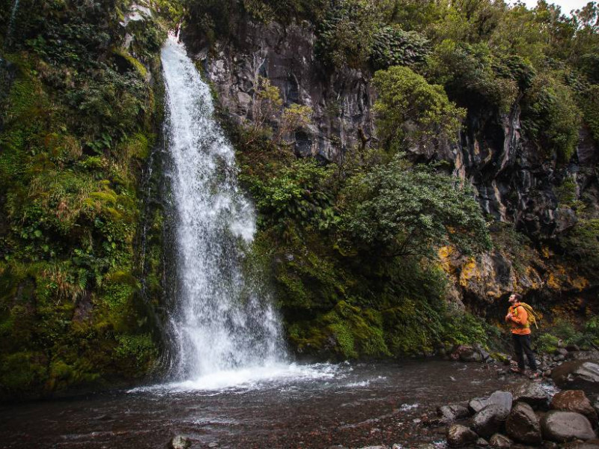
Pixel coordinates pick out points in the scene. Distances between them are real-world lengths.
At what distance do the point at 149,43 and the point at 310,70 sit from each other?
22.3ft

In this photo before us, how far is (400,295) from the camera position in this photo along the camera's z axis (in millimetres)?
12344

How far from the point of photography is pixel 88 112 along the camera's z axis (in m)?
9.44

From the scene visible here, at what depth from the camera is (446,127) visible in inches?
558

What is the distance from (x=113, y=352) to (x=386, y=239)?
7.35 m

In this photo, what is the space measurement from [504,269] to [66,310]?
17.5 meters

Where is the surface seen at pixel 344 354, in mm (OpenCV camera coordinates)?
(1222, 3505, 9914)

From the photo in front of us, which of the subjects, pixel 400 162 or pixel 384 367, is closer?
pixel 384 367

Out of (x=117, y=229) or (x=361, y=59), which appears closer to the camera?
(x=117, y=229)

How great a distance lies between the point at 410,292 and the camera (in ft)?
41.6

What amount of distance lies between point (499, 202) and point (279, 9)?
49.8 feet

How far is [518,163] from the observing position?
69.6 ft

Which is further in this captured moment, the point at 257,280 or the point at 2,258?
the point at 257,280

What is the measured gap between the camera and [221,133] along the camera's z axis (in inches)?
536

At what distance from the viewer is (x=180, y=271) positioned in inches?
373

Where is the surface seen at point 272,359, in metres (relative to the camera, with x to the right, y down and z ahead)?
(-0.68, 3.45, 9.38)

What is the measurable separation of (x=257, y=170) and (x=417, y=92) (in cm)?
700

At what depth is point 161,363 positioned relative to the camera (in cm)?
746

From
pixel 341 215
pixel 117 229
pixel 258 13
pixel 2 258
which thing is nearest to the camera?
pixel 2 258

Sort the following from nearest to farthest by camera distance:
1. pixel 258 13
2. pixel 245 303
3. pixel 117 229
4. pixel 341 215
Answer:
pixel 117 229 < pixel 245 303 < pixel 341 215 < pixel 258 13

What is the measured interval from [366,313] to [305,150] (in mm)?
7469

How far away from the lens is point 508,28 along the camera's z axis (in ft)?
71.6

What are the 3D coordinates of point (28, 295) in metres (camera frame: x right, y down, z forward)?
(-4.74, 1.24, 6.43)
